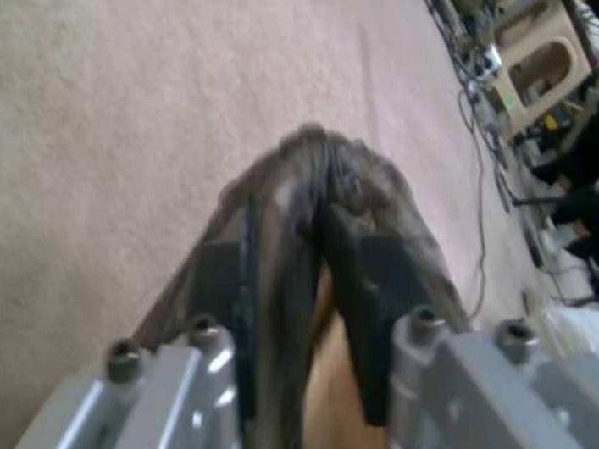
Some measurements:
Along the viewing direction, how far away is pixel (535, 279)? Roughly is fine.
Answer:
194 centimetres
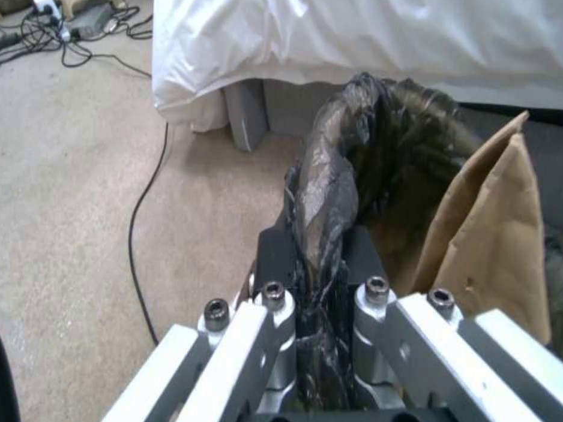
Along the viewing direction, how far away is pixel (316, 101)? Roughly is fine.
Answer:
79 centimetres
